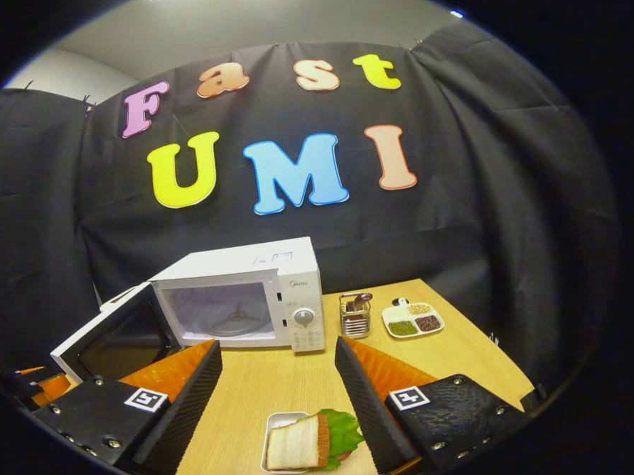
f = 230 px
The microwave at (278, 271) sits 445 millimetres from the camera.
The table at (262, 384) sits 370 millimetres from the camera.
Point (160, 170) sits 728 millimetres from the camera.
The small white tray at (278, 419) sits 256 millimetres from the camera.
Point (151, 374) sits 73 millimetres from the camera.
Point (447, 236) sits 827 millimetres from the camera.
